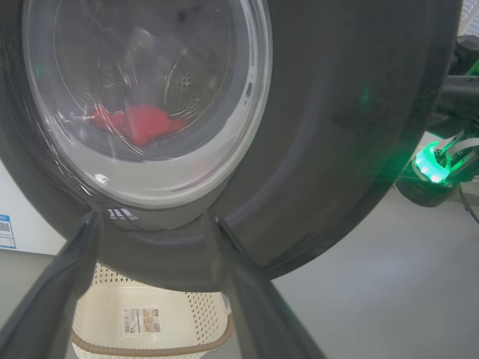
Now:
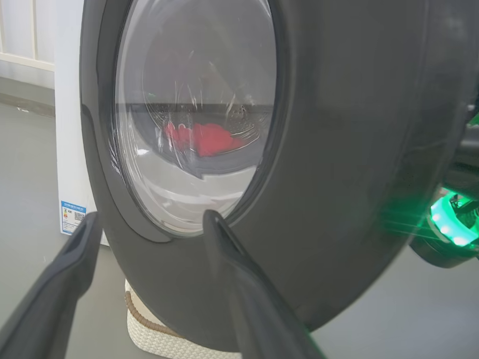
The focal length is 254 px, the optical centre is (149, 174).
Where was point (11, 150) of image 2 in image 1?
out of view
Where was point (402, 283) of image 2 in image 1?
[339, 249]
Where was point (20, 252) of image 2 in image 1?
out of view
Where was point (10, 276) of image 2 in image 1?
out of view
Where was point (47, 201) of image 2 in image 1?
out of view
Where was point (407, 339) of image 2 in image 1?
[347, 303]
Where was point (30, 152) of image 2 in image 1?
out of view
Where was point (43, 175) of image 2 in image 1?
out of view
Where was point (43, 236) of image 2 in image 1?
out of view
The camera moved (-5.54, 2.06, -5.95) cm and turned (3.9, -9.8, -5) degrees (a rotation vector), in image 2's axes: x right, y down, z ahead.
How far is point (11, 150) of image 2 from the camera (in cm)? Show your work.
Same point in image 1: out of view, so can't triangulate
Estimated depth: about 97.7 cm
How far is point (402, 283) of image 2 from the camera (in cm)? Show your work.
Same point in image 1: (339, 249)
Lens distortion: too large to triangulate
Estimated depth: about 74.9 cm
